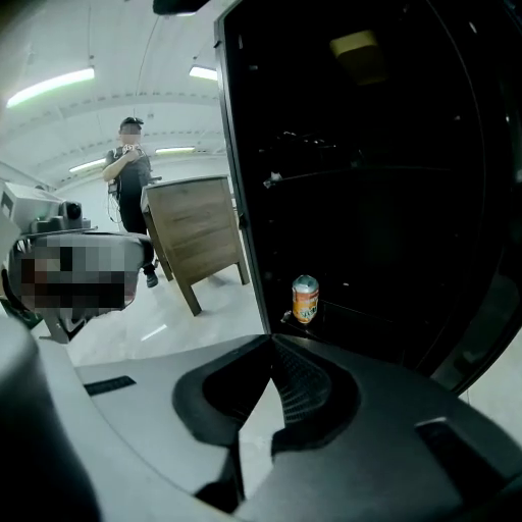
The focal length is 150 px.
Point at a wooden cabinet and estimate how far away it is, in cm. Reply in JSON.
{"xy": [193, 228], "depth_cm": 81.5}
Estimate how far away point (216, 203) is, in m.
0.90
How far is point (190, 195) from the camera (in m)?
0.76
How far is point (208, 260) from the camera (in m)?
0.93
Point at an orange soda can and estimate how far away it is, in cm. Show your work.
Pixel: (306, 299)
Edges: (293, 299), (318, 299)
Apparent size = 318 - 293 = 25 px
Physical size ≈ 6.5 cm
Distance from the camera = focal length × physical size / apparent size = 150 × 6.5 / 25 = 39.0 cm
